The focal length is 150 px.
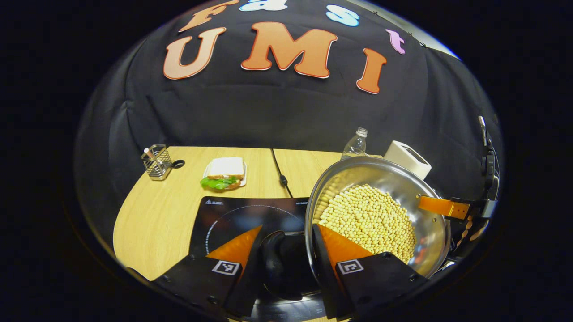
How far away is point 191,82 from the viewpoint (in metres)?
0.407

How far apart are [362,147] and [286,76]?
15.92 inches

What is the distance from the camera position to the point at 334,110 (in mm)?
577

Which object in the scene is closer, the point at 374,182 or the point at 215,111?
the point at 374,182

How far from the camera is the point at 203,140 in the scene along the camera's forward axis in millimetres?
604

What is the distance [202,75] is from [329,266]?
68.5 cm

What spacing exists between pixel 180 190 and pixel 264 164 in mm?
320

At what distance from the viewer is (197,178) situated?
1.336 feet

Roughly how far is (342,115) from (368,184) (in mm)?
479

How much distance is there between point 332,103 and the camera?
0.555 m

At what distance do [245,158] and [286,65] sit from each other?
0.452 meters

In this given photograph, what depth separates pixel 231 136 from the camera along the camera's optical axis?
0.617 metres

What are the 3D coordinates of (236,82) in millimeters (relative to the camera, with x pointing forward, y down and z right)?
(454, -357, -194)

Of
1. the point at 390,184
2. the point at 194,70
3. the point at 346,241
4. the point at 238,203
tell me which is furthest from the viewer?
the point at 194,70

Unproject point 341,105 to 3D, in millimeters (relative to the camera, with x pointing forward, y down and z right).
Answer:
(565, -289, 251)

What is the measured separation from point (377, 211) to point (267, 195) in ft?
0.960

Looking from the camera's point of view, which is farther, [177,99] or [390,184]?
[177,99]

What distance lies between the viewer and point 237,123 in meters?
0.576

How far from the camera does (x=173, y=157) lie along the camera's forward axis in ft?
1.574

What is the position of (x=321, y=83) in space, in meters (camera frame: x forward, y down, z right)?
(0.489, -0.362, 0.145)

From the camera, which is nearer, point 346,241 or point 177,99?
point 346,241

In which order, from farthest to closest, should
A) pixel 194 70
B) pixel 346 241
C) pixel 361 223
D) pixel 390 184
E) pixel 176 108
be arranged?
pixel 176 108
pixel 194 70
pixel 390 184
pixel 361 223
pixel 346 241

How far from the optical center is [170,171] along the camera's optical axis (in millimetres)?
404
